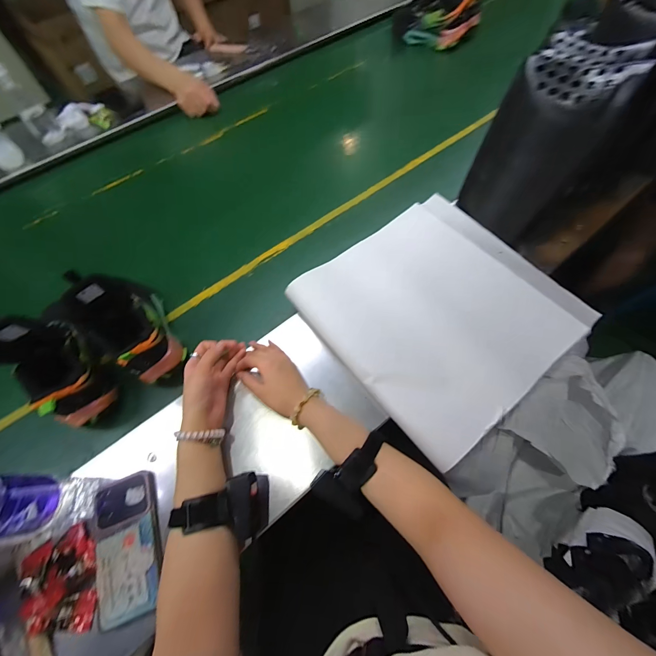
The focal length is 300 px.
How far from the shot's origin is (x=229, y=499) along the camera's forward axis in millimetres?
373

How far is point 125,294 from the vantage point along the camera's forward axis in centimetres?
48.3

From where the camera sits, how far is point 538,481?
2.437 ft

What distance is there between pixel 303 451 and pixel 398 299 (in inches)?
18.19

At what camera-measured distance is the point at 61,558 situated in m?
0.38

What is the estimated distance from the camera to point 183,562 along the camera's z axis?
13.23 inches

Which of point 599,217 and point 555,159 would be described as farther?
point 599,217

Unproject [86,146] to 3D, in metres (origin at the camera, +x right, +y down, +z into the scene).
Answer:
(-0.640, -0.481, 0.805)

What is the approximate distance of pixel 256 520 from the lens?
14.62 inches

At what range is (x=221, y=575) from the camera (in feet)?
1.14

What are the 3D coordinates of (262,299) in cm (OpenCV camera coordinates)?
(-13.8, -6.0, 64.1)

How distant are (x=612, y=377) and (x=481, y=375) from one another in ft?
2.10

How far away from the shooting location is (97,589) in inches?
14.62

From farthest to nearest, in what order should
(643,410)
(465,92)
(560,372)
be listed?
(465,92) > (643,410) > (560,372)

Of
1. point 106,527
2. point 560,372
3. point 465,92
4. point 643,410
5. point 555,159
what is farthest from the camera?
point 465,92

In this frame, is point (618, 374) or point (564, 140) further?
point (618, 374)

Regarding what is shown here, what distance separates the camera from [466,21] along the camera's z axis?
36.24 inches

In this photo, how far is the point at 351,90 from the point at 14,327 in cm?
101.7

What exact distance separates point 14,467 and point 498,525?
960 millimetres

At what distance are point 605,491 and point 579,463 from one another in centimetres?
8.1

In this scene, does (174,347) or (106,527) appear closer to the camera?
(106,527)

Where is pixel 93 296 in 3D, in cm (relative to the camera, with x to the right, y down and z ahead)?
(-34.3, -4.6, 44.6)

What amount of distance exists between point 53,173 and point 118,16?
471mm
